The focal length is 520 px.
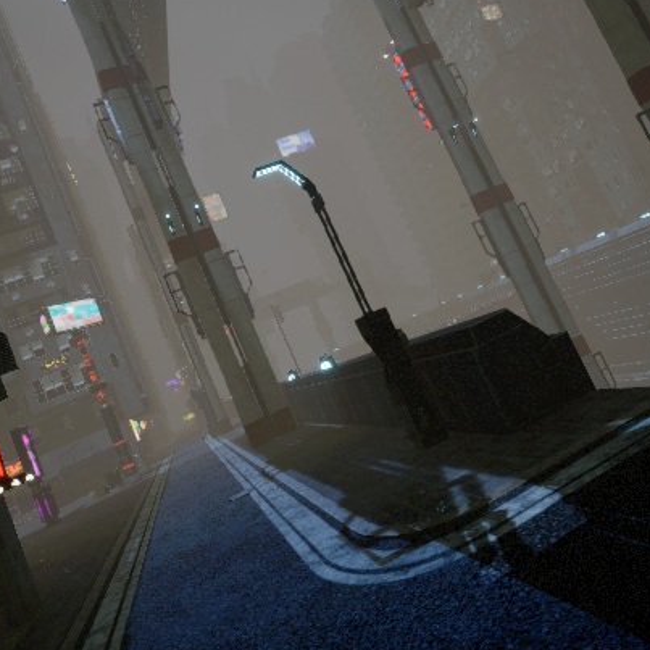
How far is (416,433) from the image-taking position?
10.9 m

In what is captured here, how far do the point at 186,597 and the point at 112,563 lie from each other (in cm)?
551

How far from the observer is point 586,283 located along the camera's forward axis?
60.7 meters

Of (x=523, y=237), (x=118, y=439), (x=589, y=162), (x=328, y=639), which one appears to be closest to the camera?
(x=328, y=639)

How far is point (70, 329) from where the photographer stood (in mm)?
30967

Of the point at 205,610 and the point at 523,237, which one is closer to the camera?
the point at 205,610

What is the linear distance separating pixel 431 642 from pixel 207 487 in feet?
47.2

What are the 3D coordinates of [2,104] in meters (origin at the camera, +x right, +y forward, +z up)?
(-26.79, 40.62, 18.38)

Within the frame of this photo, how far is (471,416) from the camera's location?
10.2m

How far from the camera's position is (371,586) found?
6.02 metres

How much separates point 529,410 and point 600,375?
21.5 meters

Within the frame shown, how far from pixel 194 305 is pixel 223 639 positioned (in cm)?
1814

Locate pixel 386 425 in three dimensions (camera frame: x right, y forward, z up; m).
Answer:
(1.68, 14.59, -2.75)

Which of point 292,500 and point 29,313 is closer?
point 292,500

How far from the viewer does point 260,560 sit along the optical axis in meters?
8.40

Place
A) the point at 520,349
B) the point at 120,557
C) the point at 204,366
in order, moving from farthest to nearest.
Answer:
the point at 204,366 > the point at 120,557 > the point at 520,349

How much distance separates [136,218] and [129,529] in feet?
96.3

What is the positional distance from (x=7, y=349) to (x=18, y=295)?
35906 millimetres

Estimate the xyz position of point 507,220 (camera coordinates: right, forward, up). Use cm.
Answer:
(972, 2801, 567)

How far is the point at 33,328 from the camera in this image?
38605 millimetres

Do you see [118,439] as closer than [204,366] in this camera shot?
Yes

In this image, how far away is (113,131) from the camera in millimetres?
40555

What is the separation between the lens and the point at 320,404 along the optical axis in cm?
2036
